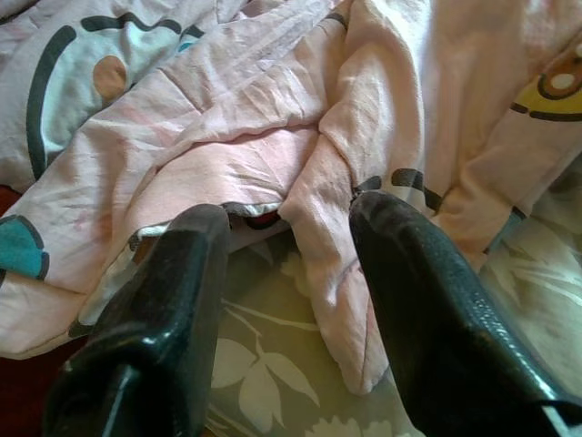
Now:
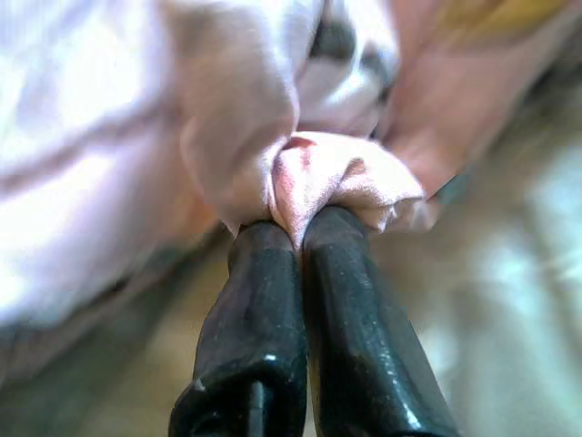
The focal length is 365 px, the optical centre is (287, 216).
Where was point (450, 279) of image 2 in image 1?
[501, 286]
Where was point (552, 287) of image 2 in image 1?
out of view
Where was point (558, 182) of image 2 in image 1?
out of view
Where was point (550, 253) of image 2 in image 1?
out of view
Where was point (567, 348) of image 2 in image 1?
out of view
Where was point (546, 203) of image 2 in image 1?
out of view
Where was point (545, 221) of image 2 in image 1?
out of view
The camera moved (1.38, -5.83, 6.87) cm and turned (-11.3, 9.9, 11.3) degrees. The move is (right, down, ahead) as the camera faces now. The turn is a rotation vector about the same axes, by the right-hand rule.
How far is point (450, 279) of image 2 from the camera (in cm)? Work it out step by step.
Match in image 1: (501, 286)
Lens distortion: small
With the camera's turn undone = (501, 286) rotated by (11.3, -9.9, -11.3) degrees = (424, 177)
Parallax in y = 177 − 279 = -102 px
Pixels from centre = 177 − 216 = -39 px
Depth = (focal length × move down − pixels from centre × move ahead) / parallax = (365 × (-5.83) − (-39) × 6.87) / (-102) = (-2127.95 − (-267.93)) / (-102) = -1860.02 / (-102) = 18.2 cm
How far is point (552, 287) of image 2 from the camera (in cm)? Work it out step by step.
Match in image 1: out of view, so can't triangulate
Estimated depth ≈ 17.9 cm
